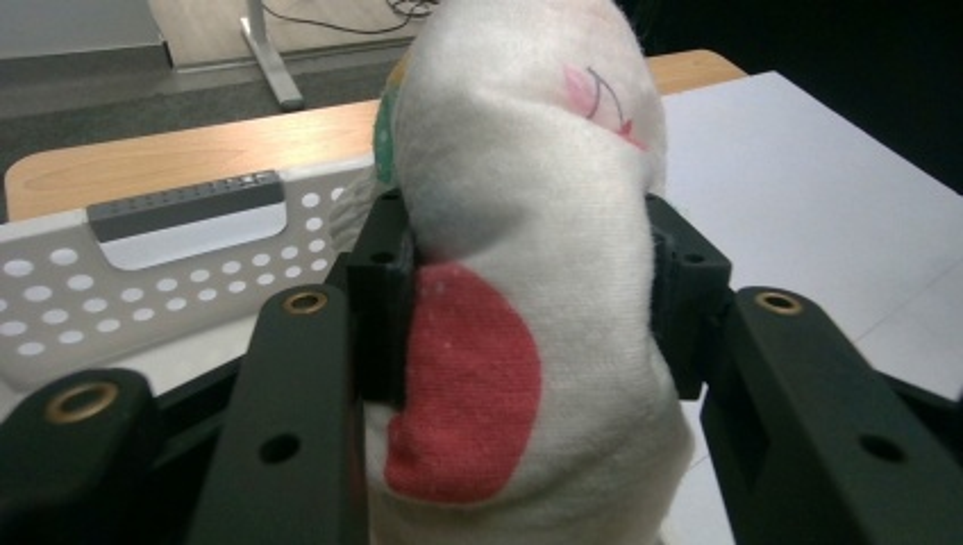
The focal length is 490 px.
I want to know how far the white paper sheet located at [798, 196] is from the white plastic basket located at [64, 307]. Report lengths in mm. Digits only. 554
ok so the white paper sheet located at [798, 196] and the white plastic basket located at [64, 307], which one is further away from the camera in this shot white paper sheet
